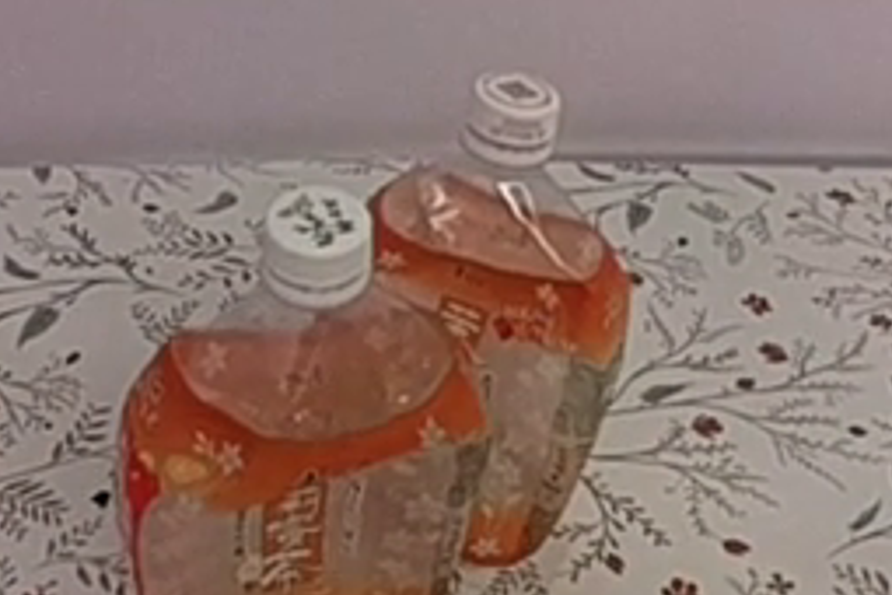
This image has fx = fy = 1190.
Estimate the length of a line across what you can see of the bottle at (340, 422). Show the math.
Actual size ≈ 11.2 cm
Opposite edges: (122, 466), (476, 396)
Apparent size = √((476 - 122)² + (466 - 396)²) = 361 px
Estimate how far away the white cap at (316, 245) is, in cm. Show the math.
Actual size ≈ 3.3 cm
Opposite edges: (316, 187), (316, 306)
Apparent size = 306 - 187 = 119 px
Distance from the camera = focal length × actual size / apparent size = 1190 × 3.3 / 119 = 33.0 cm
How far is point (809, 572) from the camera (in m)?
0.50
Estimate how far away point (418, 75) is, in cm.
69.4
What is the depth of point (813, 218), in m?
0.73
